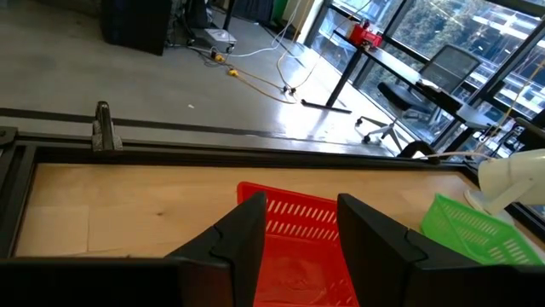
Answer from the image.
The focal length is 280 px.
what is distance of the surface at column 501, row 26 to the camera 289.0 cm.
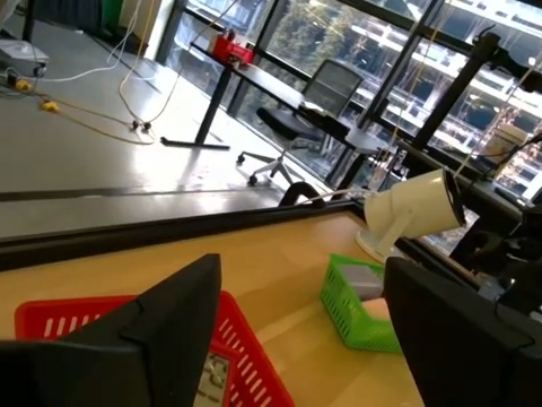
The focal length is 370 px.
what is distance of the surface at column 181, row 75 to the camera 462.8 cm.
